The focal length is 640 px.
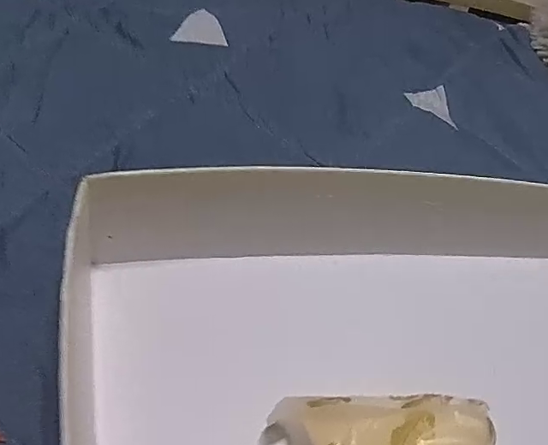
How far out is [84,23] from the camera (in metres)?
0.396

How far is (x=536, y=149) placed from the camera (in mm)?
396

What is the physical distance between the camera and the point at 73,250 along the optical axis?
227 millimetres

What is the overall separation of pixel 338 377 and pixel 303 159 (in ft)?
0.424

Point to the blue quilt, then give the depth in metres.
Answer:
(144,66), 0.376 metres

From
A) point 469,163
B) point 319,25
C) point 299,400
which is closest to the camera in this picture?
point 299,400

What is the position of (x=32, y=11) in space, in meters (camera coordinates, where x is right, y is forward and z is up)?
(-0.165, 0.397, 0.150)

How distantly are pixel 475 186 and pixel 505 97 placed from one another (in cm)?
16.7

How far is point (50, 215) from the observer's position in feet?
0.953

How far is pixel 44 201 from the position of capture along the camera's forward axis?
0.967ft

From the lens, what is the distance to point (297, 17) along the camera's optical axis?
0.439m

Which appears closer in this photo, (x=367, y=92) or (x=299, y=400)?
(x=299, y=400)

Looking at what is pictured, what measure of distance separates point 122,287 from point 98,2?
0.776ft

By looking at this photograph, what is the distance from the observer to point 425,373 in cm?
26.7

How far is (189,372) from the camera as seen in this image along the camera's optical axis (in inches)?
9.86

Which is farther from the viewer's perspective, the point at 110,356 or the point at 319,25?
the point at 319,25

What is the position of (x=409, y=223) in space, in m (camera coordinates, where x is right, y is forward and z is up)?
(0.064, 0.302, 0.000)

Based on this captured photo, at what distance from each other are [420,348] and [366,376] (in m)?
0.032
